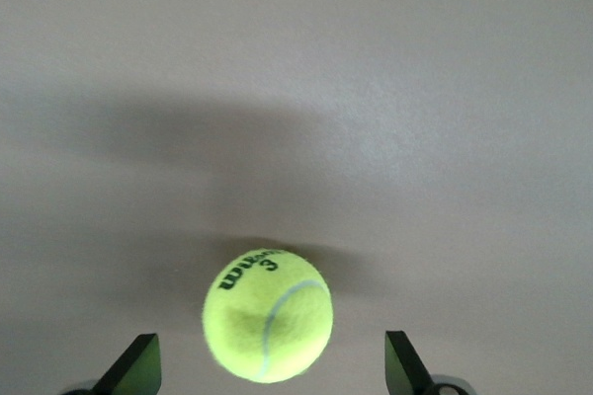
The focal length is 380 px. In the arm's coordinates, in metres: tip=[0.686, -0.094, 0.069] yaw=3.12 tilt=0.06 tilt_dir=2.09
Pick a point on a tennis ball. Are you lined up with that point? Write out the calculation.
Tennis ball: pixel (268, 307)
Where the gripper would land: (273, 327)
Gap right in the image ≈ -0.002 m
Gap up in the image ≈ 0.008 m
Image right, in the arm's axes = (cos(yaw), sin(yaw)) = (cos(3.12), sin(3.12)) = (-1.000, 0.022)
Image up, in the arm's axes = (-sin(yaw), cos(yaw)) = (-0.022, -1.000)
Move = gap right * image right + gap up * image up = -0.002 * (-1.000, 0.022) + 0.008 * (-0.022, -1.000) = (0.002, -0.008) m
Target = tip + move = (0.686, -0.094) + (0.002, -0.008) = (0.688, -0.102) m
Length of the move = sqrt(0.002^2 + (-0.008)^2) = 0.008 m
Lined up (within 0.02 m)? 0.008 < 0.02, so yes
